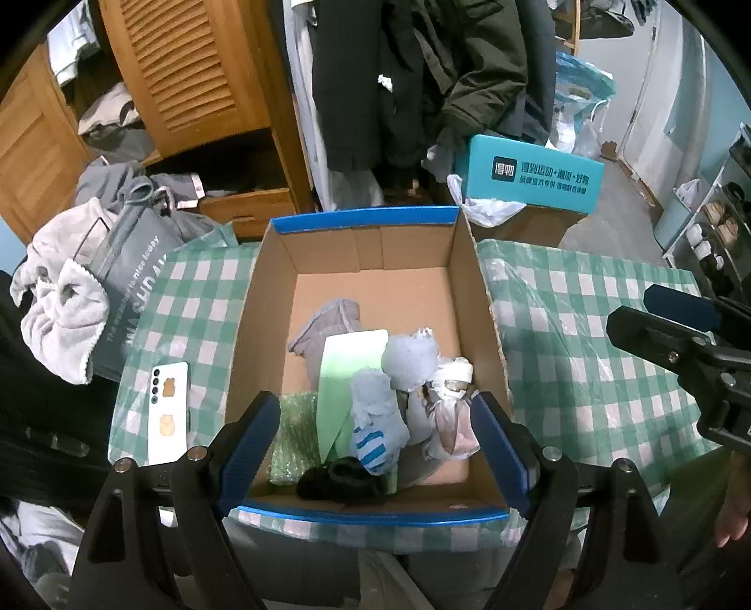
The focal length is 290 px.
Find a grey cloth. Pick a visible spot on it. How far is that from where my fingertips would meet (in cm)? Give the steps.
Where the fingertips would meet: at (373, 391), depth ≈ 13.1 cm
Grey cloth: at (324, 324), depth ≈ 29.9 cm
Ahead = object depth − fingertip depth = 29.9 − 13.1 = 16.8 cm
Right of the fingertips ≈ -5.1 cm
Down from the fingertips ≈ -2.6 cm
Straight-line distance = √(ahead² + right² + down²) = √(16.8² + (-5.1)² + (-2.6)²) = 17.7 cm
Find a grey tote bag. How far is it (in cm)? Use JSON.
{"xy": [127, 282], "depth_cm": 38.0}
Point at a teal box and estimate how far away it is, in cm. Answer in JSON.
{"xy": [531, 171], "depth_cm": 47.0}
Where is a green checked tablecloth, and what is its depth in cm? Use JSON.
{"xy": [578, 329], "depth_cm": 33.8}
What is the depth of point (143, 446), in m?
0.286
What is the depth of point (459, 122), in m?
0.430
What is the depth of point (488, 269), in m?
0.366
